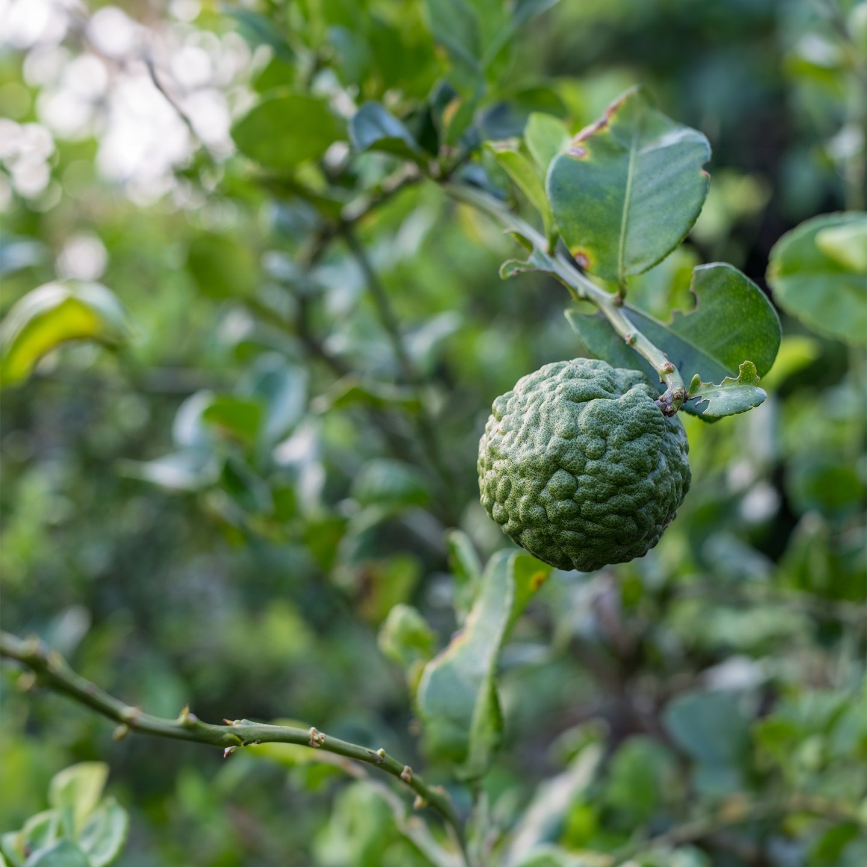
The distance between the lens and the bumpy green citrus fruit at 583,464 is 35 cm.
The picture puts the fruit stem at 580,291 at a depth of 38 cm.
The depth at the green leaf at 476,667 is 44 cm.
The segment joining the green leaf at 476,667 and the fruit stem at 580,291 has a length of 13 cm.
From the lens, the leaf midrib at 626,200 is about 38 cm away.
